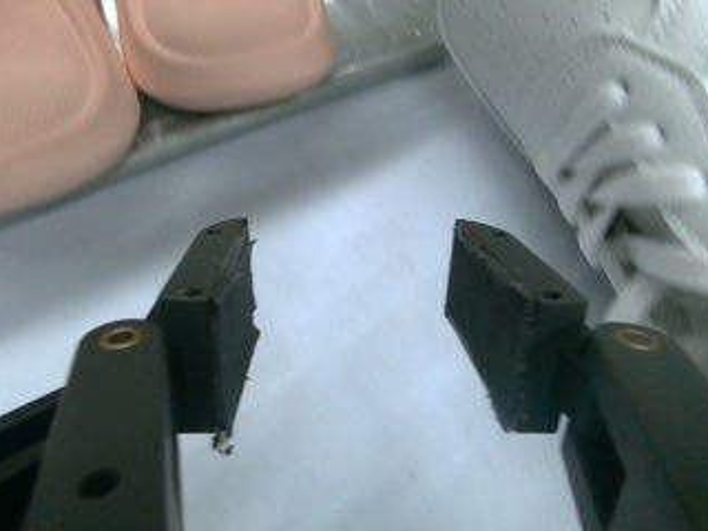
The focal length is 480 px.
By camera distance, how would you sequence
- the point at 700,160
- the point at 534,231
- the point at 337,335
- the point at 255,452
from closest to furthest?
the point at 700,160 < the point at 255,452 < the point at 337,335 < the point at 534,231

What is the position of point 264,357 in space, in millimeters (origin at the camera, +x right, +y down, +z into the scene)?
(-29, 30, 155)

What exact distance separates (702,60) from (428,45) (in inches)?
5.59

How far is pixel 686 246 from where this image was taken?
0.378ft

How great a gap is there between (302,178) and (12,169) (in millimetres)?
101

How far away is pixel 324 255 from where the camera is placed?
0.584 feet

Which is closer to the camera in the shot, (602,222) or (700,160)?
(700,160)

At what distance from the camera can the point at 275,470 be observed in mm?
139

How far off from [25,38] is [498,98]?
0.173 metres

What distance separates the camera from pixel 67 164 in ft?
0.491

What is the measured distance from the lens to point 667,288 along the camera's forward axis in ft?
0.433

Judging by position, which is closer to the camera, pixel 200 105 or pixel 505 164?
pixel 200 105

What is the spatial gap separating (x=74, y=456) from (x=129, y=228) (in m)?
0.138

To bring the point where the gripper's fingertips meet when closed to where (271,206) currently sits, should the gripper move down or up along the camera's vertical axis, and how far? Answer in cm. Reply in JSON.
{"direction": "up", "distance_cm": 3.0}

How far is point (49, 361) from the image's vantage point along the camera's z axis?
0.146 meters

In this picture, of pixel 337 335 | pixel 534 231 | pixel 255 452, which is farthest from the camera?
pixel 534 231

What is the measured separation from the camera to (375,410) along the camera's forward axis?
0.152 meters

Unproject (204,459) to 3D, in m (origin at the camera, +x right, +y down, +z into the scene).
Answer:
(-0.044, 0.057, 0.138)

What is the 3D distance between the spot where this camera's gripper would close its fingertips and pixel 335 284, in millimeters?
59

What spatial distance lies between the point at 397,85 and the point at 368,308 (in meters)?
0.120

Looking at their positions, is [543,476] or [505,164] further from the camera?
[505,164]

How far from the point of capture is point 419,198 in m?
0.197

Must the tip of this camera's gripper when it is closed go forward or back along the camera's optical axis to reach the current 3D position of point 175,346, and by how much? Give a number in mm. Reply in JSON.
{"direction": "back", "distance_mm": 38}

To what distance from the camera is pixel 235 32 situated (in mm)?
182

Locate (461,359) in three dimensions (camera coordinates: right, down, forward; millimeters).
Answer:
(36, 32, 164)

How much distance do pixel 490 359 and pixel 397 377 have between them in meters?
0.069

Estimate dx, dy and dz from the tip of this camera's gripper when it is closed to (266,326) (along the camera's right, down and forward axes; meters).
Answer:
(-0.031, 0.013, 0.047)
